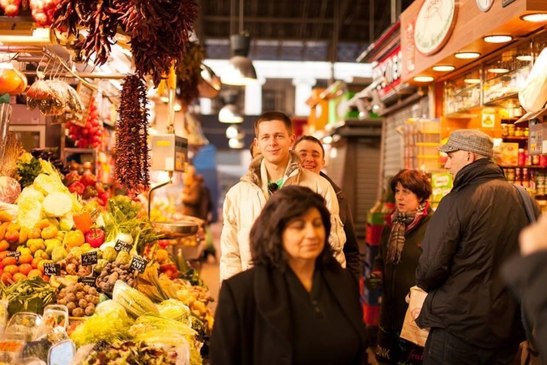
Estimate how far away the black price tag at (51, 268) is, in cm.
423.4
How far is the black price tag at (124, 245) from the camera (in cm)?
449.2
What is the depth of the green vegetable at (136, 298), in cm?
398.0
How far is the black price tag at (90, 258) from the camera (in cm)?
435.2
